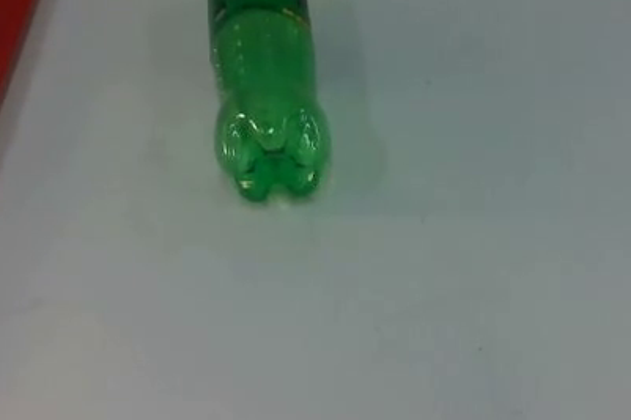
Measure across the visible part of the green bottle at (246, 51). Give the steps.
Physical size ≈ 5.7 cm
Edge pixels: (211, 54), (311, 48)
Size in pixels = √((311 - 211)² + (54 - 48)²) = 100 px
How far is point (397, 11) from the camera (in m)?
0.630
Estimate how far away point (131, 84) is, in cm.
58.9
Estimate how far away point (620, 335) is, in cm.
46.1
